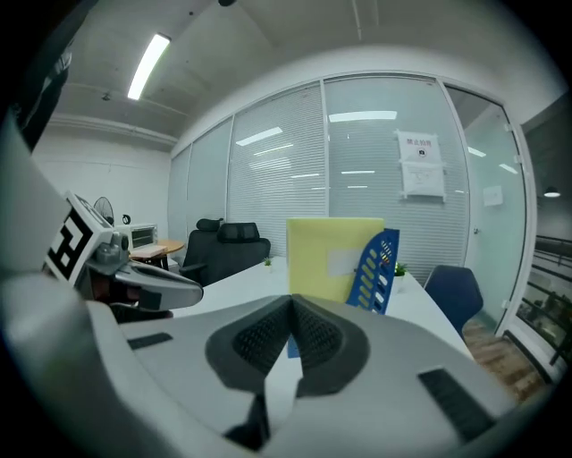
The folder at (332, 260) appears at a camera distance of 26 cm.
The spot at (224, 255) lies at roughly 105 cm from the camera.
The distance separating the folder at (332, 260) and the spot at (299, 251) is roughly 7 cm.
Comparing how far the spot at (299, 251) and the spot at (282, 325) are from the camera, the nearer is the spot at (282, 325).
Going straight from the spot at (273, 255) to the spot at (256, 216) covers 41 cm.
